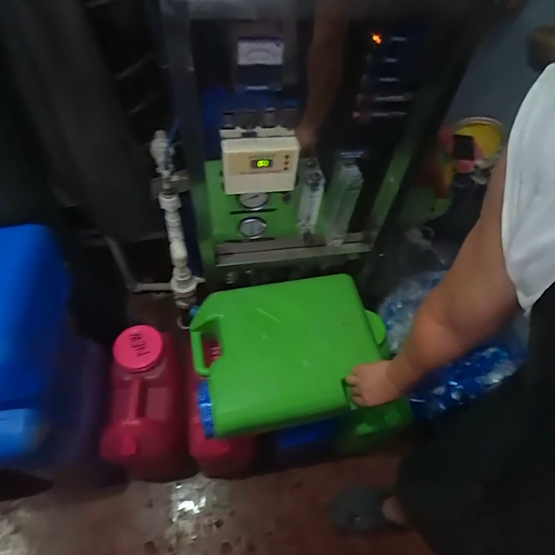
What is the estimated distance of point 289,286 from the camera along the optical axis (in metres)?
0.96

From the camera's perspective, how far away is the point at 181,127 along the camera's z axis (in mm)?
946

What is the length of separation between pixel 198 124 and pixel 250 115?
37.2 centimetres

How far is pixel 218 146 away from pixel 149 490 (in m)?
1.04

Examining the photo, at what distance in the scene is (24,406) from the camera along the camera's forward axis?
27.88 inches

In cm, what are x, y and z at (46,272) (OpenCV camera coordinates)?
(-46.9, -1.0, 78.3)

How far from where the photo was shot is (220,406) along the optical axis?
0.81 m

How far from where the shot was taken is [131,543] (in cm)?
110.1

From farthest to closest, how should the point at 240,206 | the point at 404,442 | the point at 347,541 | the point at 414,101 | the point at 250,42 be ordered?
the point at 404,442, the point at 347,541, the point at 240,206, the point at 414,101, the point at 250,42

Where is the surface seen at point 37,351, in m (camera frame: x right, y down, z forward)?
(-0.463, 0.143, 0.744)

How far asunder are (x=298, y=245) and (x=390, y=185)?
0.26 m

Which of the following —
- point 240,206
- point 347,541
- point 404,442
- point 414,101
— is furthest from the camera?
point 404,442

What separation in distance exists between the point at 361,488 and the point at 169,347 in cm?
71.9

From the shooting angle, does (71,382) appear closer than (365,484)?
Yes

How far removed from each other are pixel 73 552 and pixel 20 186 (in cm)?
98.9

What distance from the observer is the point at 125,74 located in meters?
1.01

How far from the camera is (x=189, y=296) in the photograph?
106.5 cm

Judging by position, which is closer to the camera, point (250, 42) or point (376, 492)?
point (250, 42)

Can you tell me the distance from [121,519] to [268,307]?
791 millimetres

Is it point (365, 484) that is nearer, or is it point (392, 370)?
point (392, 370)

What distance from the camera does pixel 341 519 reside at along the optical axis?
3.661 ft

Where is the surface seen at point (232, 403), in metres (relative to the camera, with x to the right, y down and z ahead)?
(-0.097, 0.269, 0.824)

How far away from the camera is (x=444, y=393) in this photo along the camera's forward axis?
1232mm
